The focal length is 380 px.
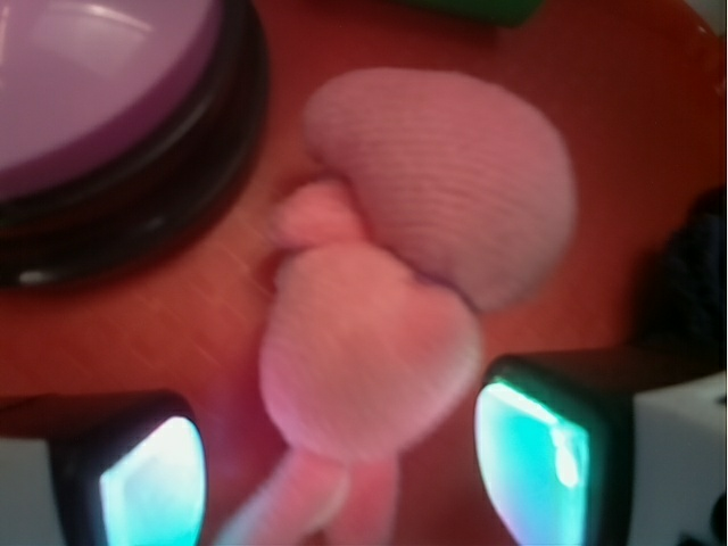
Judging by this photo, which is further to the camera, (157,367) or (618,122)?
(618,122)

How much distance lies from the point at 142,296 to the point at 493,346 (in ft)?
0.247

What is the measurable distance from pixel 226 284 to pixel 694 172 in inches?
5.94

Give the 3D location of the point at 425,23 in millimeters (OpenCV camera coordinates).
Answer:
(22, -70, 98)

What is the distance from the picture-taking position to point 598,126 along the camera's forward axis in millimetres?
107

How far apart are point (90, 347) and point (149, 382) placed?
0.013 m

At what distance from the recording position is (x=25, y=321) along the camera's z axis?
2.61 inches

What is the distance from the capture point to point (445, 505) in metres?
0.076

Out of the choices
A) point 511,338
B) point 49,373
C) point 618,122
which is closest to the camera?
point 49,373

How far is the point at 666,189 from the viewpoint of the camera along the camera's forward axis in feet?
0.357

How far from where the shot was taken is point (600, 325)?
9.3 centimetres

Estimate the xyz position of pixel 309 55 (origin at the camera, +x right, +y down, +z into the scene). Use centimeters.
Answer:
(-0.9, -5.3, 8.8)

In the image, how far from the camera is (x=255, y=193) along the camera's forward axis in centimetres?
7.9

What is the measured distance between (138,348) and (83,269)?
1.8 cm

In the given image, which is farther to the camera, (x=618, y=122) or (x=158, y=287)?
(x=618, y=122)

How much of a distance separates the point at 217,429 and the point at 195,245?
0.119 ft

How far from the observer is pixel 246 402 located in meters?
0.073

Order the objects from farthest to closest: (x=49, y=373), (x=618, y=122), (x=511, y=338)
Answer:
(x=618, y=122), (x=511, y=338), (x=49, y=373)

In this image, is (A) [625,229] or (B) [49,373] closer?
(B) [49,373]

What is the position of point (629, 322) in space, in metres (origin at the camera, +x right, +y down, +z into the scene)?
(0.075, 0.012, 0.095)

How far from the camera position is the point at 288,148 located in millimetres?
83

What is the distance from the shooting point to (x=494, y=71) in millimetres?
101

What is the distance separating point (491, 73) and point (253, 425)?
4.23 inches
